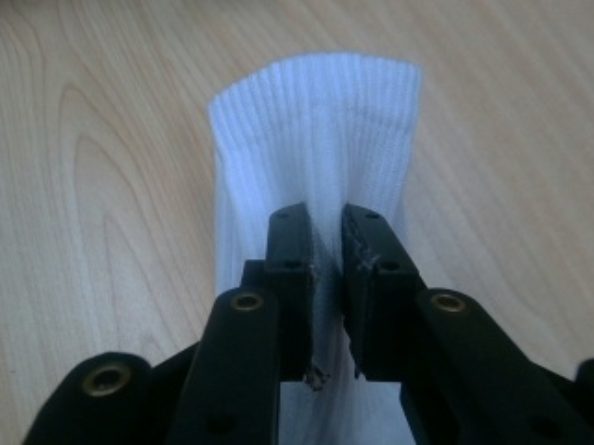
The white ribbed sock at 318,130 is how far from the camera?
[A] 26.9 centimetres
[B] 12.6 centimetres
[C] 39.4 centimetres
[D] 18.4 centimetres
B
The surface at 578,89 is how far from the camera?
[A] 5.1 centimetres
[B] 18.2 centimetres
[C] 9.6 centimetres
B
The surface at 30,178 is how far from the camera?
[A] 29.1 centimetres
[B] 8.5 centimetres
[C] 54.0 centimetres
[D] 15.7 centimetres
D
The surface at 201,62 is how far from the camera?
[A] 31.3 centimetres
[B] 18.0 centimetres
B
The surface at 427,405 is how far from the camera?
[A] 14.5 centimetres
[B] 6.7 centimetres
B
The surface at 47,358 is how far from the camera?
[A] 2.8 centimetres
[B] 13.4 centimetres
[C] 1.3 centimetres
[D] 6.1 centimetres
B
